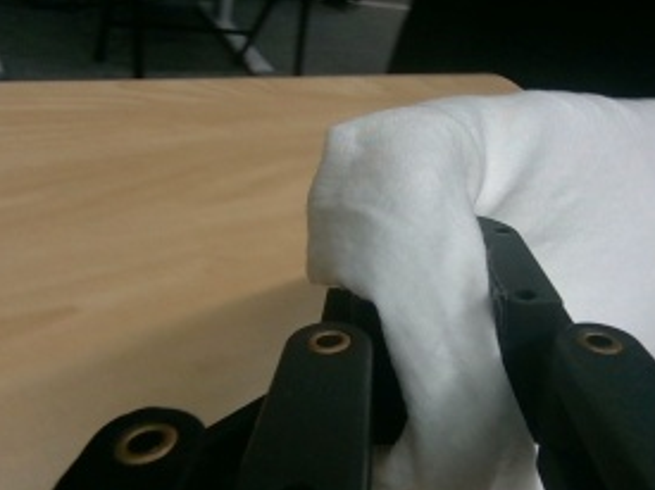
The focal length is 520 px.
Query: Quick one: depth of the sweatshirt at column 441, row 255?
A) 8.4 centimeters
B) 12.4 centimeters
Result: A
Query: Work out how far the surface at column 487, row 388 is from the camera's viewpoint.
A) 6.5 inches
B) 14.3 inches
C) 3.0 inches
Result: C
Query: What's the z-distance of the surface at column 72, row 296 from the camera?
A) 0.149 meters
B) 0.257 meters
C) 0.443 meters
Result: B
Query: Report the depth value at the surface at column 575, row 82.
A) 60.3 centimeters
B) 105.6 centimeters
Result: B
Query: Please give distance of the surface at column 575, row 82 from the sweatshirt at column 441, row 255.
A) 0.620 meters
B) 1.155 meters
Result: B
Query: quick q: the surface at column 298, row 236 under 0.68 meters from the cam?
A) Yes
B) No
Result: A
